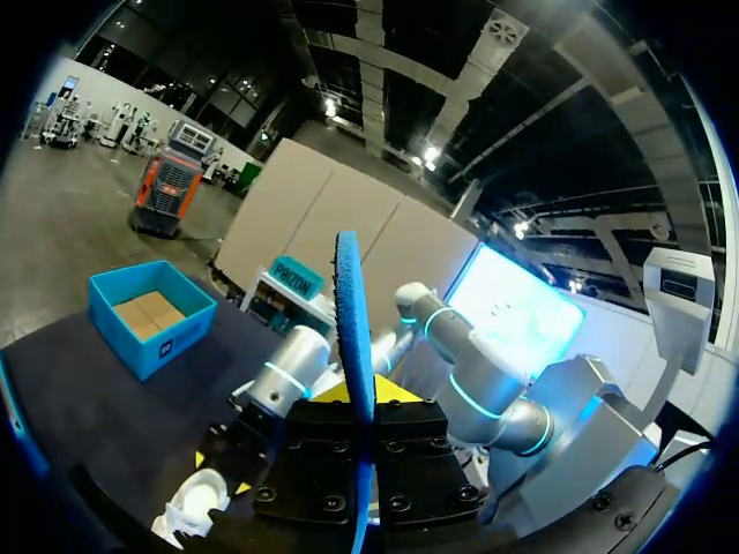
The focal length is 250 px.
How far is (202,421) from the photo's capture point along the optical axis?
1.425 feet

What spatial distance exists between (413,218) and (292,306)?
4.269 feet

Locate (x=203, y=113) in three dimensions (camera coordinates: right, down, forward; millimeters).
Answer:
(-4379, -4523, 4212)

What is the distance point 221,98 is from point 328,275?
21.230 feet

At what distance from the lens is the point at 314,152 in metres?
2.288

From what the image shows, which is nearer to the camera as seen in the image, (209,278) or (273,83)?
(209,278)

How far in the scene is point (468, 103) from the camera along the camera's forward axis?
10.824ft

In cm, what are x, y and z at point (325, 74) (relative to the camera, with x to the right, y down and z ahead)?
(-113.0, -552.8, 464.2)

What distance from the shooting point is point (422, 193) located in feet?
23.221

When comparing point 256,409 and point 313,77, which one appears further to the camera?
point 313,77

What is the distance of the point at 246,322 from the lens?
0.979m

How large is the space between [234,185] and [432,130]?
5313 mm

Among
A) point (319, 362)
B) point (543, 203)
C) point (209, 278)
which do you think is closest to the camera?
point (319, 362)

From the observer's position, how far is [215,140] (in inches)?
89.16

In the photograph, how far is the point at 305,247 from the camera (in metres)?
2.356

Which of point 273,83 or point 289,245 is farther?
point 273,83

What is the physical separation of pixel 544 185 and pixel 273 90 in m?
7.868

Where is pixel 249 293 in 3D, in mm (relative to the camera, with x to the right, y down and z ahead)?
(-945, 88, 1803)

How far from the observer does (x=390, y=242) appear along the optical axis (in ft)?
7.213

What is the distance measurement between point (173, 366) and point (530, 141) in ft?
17.585

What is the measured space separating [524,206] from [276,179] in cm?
582.0

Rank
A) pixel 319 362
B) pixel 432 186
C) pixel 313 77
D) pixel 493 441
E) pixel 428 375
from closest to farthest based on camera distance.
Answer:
pixel 493 441 < pixel 319 362 < pixel 428 375 < pixel 313 77 < pixel 432 186

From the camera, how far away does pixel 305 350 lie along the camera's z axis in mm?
452
